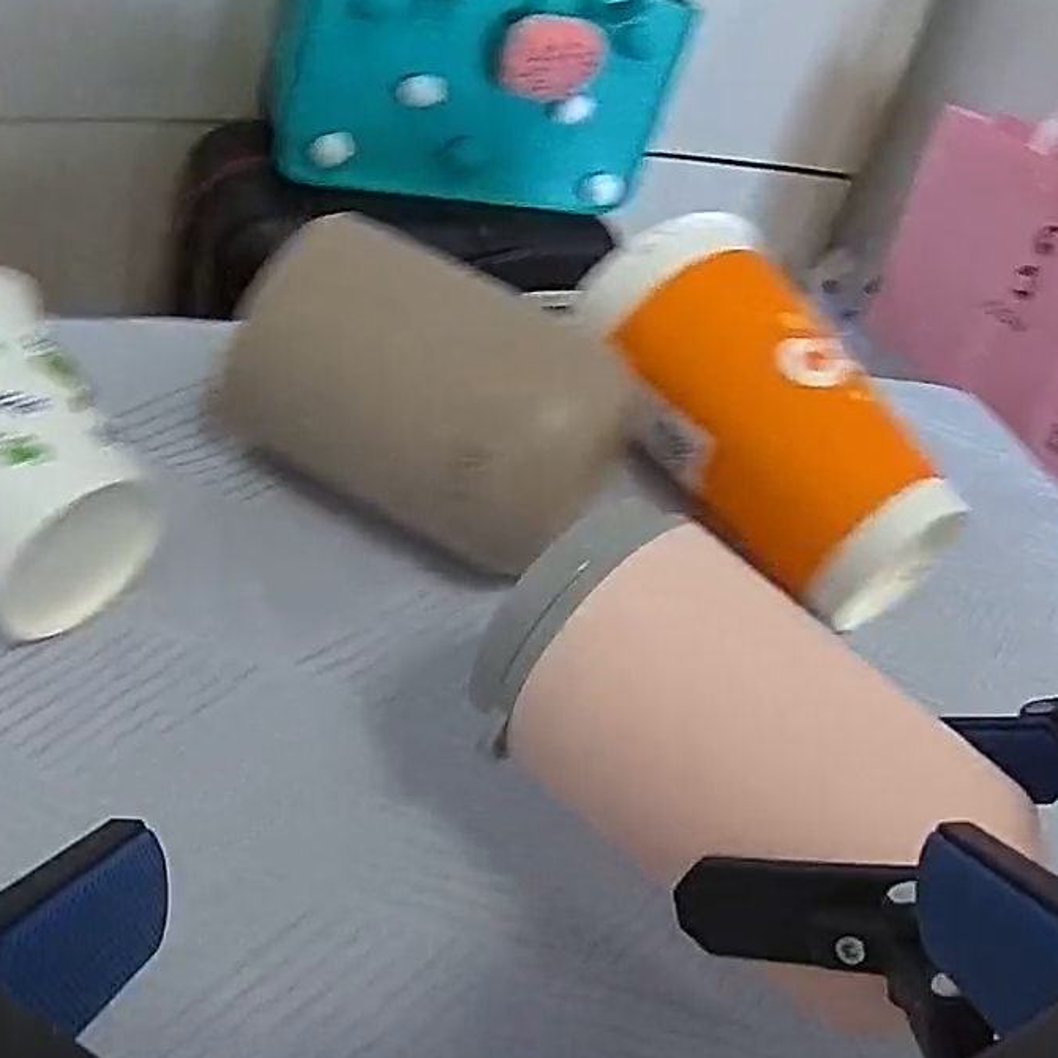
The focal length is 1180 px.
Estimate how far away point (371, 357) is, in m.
0.312
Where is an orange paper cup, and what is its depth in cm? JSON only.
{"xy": [765, 419], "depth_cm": 36.3}
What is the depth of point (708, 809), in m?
0.213
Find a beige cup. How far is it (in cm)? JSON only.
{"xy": [387, 368], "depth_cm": 31.2}
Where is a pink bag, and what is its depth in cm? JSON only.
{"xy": [1036, 277], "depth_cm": 97.6}
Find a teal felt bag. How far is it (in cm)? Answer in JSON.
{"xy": [466, 56], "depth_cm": 78.5}
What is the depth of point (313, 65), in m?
0.762
